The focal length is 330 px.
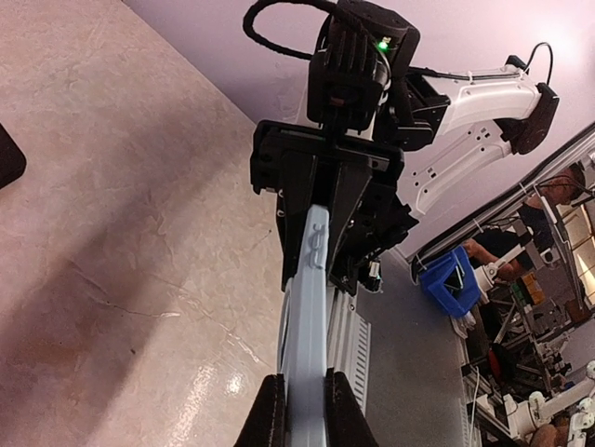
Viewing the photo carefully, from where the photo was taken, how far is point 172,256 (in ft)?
1.043

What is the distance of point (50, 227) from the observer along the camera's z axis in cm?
22.9

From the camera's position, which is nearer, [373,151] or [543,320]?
[373,151]

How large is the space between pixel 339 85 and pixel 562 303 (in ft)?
13.263

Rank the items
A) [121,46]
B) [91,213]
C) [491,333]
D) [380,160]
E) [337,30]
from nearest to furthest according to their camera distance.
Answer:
[337,30]
[380,160]
[91,213]
[121,46]
[491,333]

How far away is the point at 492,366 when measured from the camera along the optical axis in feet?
7.867

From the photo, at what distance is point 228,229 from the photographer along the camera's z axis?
0.408m

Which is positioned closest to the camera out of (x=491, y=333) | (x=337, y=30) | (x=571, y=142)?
(x=337, y=30)

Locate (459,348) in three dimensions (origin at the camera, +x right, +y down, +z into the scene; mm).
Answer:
(433, 334, 767)

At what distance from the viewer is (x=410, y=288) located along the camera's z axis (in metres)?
0.733

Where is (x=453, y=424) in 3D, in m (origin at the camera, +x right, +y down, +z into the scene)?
(0.310, 0.400, 0.523)

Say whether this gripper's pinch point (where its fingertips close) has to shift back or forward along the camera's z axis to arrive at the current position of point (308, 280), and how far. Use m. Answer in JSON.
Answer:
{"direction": "forward", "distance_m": 0.034}

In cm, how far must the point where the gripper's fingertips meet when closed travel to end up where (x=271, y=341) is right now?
26.9

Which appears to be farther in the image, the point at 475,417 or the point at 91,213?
the point at 475,417

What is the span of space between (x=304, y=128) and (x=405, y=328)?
20.39 inches

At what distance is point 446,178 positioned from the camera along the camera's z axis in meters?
0.473

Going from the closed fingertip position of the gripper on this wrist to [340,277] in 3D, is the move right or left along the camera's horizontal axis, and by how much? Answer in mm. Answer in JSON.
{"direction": "right", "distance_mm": 66}

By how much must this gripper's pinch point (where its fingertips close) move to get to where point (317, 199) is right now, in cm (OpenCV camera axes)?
(1.0, -6.5, 10.2)

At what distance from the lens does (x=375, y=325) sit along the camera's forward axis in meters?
0.523

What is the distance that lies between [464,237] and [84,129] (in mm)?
795

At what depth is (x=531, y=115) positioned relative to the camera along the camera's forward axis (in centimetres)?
37.8

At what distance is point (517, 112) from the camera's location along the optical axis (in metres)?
0.371

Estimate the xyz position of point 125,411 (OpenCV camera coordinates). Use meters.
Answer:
(-0.130, 0.141, 0.196)

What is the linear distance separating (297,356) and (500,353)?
319.1cm

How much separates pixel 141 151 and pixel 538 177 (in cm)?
80.0

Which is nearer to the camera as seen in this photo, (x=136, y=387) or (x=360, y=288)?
(x=136, y=387)

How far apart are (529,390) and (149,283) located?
356.4 cm
